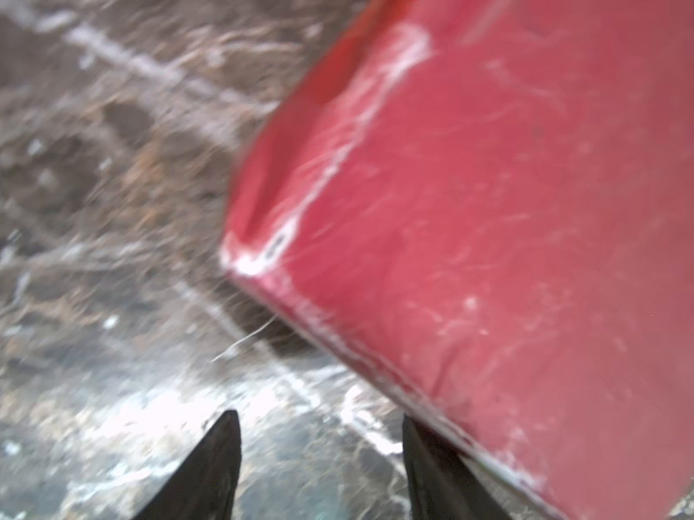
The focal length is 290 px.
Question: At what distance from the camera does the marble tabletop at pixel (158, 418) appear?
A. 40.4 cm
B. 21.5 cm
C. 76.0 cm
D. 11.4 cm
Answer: D

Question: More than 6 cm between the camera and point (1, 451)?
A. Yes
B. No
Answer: A

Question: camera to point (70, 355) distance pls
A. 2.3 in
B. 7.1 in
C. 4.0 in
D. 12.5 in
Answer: C

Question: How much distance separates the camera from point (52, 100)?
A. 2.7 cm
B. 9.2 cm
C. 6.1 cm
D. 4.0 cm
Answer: B

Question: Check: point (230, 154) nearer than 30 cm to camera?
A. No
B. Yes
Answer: B

